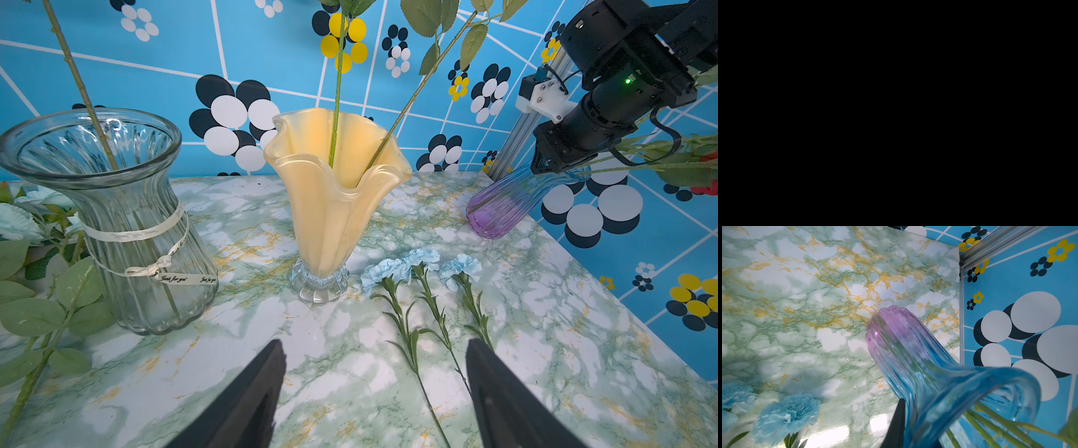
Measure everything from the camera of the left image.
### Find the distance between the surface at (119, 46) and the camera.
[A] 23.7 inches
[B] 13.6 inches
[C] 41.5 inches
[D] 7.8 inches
B

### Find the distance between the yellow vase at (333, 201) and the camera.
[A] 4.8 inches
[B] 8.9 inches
B

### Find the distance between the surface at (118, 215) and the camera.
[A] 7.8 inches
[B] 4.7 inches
A

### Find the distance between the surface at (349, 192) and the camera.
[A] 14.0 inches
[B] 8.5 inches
B

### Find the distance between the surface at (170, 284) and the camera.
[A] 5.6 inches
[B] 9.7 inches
B

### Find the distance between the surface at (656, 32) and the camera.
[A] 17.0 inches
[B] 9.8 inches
B

